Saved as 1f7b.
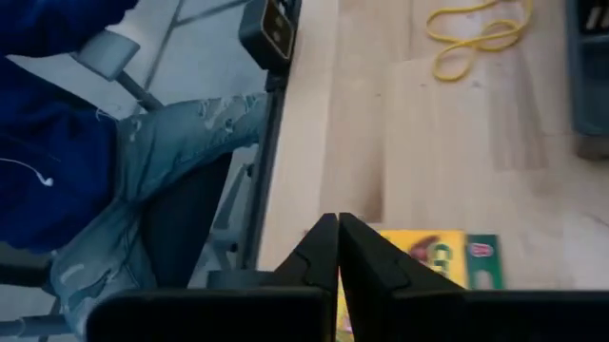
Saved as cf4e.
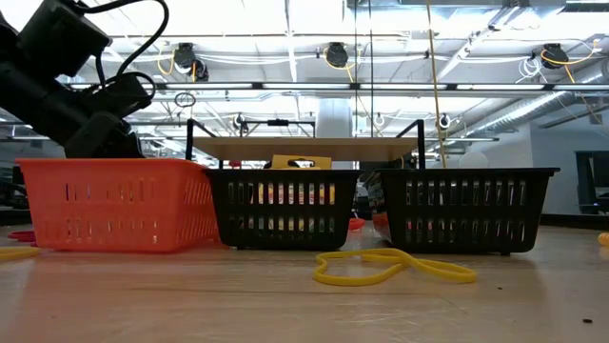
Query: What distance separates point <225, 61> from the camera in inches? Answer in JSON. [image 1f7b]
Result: {"answer_in": 69.4}
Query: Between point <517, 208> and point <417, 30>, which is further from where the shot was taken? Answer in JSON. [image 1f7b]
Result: {"answer": "point <417, 30>"}
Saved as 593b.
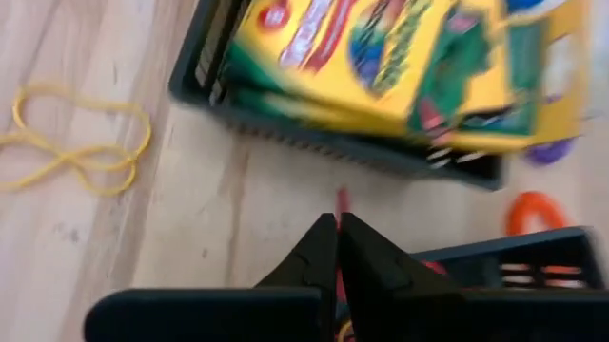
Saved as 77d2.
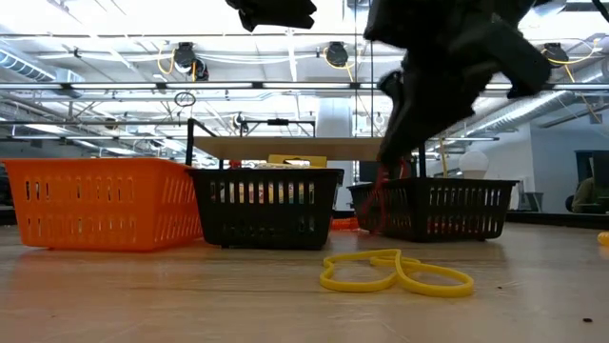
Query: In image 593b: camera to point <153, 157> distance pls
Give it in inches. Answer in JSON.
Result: {"answer_in": 6.5}
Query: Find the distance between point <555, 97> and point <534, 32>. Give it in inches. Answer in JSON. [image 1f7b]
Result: {"answer_in": 2.2}
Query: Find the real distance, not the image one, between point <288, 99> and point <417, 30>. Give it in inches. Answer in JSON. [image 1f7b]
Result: {"answer_in": 4.9}
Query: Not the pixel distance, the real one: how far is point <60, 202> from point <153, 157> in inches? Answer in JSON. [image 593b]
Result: {"answer_in": 1.9}
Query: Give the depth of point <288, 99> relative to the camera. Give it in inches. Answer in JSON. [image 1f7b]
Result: {"answer_in": 11.1}
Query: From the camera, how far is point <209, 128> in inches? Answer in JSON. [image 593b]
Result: {"answer_in": 6.9}
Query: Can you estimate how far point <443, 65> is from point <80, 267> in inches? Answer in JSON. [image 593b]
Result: {"answer_in": 7.7}
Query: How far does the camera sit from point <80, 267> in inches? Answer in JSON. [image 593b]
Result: {"answer_in": 5.8}
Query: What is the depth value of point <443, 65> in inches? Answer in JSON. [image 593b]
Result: {"answer_in": 5.5}
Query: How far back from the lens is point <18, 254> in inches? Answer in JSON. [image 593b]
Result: {"answer_in": 5.6}
